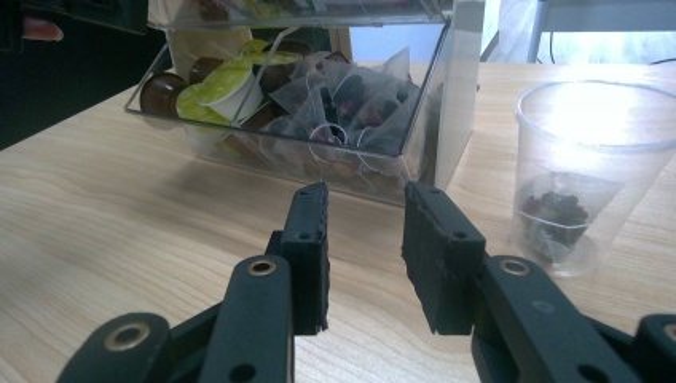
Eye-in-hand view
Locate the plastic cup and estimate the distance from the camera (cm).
(595, 171), 14.9 centimeters
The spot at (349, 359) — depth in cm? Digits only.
18.1
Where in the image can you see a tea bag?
(562, 209)
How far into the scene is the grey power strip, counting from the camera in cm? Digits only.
Not found.
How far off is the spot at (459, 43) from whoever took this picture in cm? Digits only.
22.2
